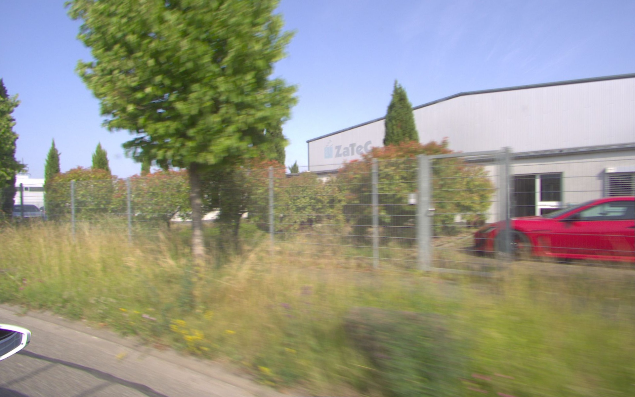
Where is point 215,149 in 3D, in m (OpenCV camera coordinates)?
(-1.08, -0.56, 3.45)

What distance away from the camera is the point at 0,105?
8.53m

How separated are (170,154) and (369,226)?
7246mm

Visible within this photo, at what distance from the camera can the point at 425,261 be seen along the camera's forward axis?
5745 mm

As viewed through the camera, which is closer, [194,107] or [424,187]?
[194,107]

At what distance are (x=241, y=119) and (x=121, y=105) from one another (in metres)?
1.30

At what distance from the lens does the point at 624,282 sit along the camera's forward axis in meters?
4.95

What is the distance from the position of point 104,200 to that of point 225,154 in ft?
31.9

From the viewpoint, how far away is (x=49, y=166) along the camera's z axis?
22.3m

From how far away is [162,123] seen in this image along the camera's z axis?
375 centimetres

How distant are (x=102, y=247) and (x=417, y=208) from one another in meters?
6.36

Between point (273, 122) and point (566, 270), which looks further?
point (566, 270)

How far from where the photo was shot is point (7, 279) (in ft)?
17.8

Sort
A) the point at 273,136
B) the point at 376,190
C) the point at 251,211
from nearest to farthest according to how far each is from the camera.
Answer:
the point at 273,136
the point at 376,190
the point at 251,211

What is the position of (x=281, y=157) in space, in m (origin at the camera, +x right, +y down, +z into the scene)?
(-2.21, -2.72, 19.78)

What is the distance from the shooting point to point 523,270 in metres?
5.96

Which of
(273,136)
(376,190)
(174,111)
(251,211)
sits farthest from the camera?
(251,211)

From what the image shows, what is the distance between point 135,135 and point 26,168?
7.11m

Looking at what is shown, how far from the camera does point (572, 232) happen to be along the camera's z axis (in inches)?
257

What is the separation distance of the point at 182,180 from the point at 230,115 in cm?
789

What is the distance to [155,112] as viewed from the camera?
150 inches

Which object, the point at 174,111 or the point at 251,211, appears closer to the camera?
the point at 174,111

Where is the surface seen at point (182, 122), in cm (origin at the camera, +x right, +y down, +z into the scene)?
(-170, -98, 408)
